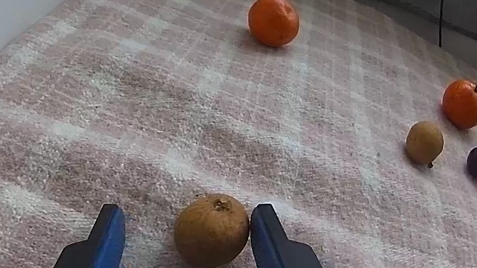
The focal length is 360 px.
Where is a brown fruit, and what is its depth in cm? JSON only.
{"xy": [211, 230], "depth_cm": 10.9}
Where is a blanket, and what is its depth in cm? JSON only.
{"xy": [79, 114], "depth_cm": 15.8}
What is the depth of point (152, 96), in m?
0.177
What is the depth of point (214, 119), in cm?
17.4
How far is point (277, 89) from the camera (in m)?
0.204
